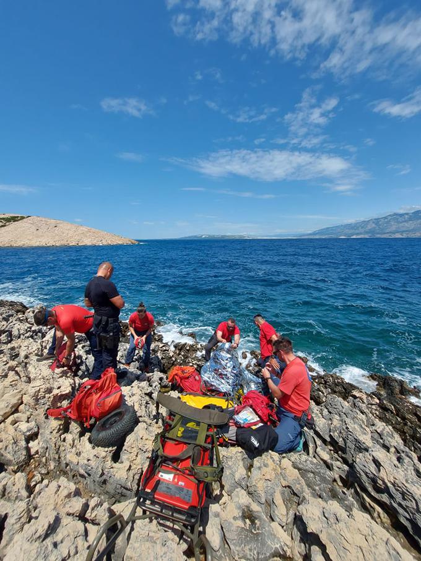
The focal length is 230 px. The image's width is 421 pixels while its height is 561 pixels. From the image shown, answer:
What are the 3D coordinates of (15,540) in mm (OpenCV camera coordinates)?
(-2448, 3277, 2863)

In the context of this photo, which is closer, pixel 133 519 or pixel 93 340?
pixel 133 519

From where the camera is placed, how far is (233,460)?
13.8 feet

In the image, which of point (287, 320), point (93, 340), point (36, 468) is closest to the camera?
point (36, 468)

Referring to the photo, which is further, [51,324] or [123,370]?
[123,370]

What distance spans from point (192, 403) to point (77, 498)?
111 inches

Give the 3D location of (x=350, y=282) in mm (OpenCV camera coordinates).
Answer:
(16500, 291, 26797)

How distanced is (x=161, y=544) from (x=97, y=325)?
4.44 m

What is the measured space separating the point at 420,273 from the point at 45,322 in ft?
142

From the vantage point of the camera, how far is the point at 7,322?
10.2 meters

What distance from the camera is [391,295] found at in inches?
849

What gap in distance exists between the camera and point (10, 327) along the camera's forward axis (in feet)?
29.6

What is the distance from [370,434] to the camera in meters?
4.83

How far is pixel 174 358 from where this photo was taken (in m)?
10.3

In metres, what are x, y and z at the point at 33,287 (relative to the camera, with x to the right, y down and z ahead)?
(-18.34, 0.77, 23.55)

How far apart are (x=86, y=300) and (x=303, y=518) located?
20.0 feet

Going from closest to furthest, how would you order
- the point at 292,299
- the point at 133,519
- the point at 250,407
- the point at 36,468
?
the point at 133,519, the point at 36,468, the point at 250,407, the point at 292,299

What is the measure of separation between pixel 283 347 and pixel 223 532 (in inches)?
131

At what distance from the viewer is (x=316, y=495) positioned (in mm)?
3795

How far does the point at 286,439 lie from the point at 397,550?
6.34 ft

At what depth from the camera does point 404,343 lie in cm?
1270

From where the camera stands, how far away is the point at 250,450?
426 cm

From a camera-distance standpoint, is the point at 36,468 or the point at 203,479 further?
the point at 36,468
